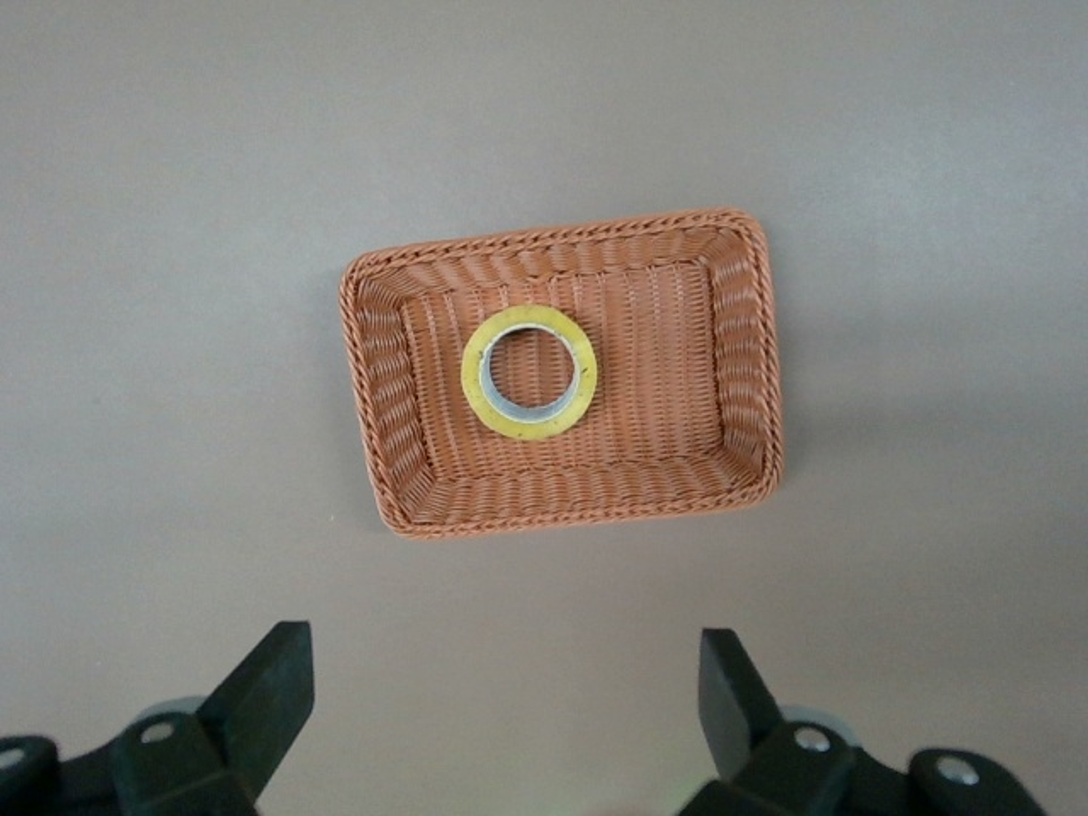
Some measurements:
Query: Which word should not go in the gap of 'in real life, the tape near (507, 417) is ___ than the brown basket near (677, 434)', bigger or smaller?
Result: bigger
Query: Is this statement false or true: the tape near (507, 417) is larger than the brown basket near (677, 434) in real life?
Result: false
